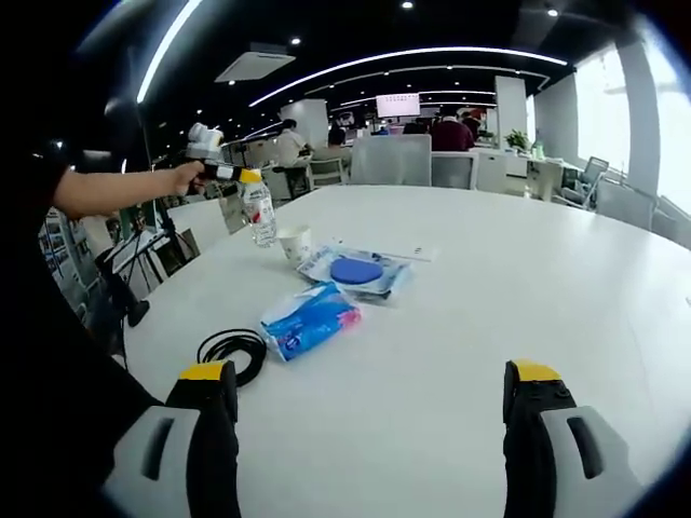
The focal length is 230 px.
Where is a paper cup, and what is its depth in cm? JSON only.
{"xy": [296, 240], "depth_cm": 46.8}
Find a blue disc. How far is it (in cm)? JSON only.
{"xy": [347, 270], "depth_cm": 45.4}
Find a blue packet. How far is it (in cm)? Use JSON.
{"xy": [313, 315], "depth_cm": 32.9}
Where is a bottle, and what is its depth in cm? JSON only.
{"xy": [255, 194], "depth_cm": 42.0}
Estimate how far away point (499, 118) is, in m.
3.742
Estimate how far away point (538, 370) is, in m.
0.084
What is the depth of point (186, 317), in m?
0.392
